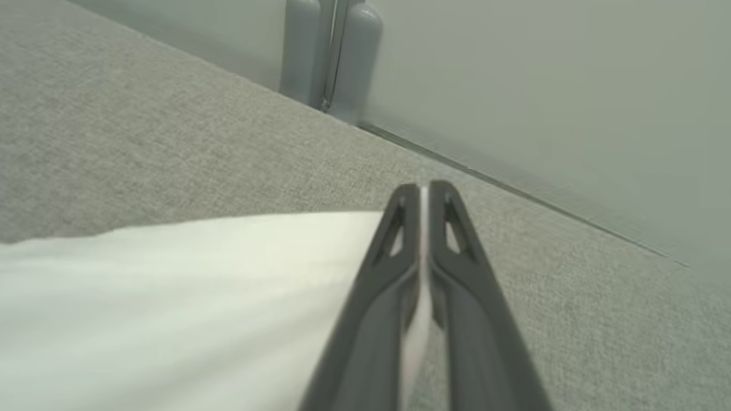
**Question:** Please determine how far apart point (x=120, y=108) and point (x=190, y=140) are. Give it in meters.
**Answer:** 0.035 meters

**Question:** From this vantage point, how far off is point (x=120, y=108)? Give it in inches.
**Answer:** 8.1 inches

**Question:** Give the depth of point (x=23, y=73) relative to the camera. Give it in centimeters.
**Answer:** 20.5 centimeters

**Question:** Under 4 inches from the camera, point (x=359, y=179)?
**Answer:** no

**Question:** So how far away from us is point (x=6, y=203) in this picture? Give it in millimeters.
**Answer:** 163 millimeters

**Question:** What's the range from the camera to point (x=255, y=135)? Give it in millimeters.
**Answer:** 217 millimeters

